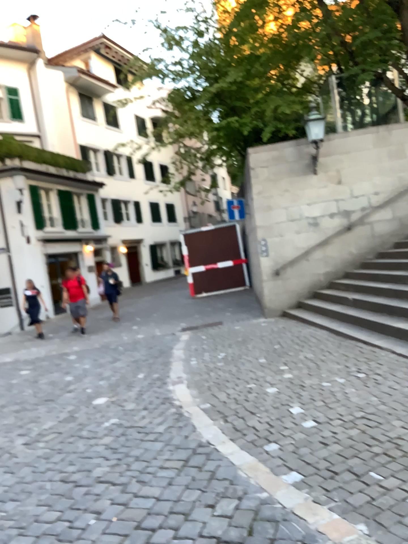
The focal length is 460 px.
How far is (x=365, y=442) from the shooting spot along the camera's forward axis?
3.10 meters

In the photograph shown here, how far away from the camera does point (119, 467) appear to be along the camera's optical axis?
3.31 meters

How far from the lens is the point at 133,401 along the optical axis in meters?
4.90

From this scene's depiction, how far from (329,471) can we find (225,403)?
169 cm

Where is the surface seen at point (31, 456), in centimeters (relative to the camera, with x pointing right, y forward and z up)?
(-140, 374, -156)

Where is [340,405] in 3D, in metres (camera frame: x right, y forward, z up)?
(1.14, 3.81, -1.16)

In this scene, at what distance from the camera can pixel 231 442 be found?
11.4 feet

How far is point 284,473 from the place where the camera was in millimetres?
2859

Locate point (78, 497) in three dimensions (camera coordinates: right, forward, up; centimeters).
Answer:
(-80, 296, -149)

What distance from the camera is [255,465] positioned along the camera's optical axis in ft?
9.97

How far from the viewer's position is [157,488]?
9.54 feet

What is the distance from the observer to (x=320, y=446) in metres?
3.15

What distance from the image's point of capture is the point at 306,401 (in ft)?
13.2

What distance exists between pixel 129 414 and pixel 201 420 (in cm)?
85
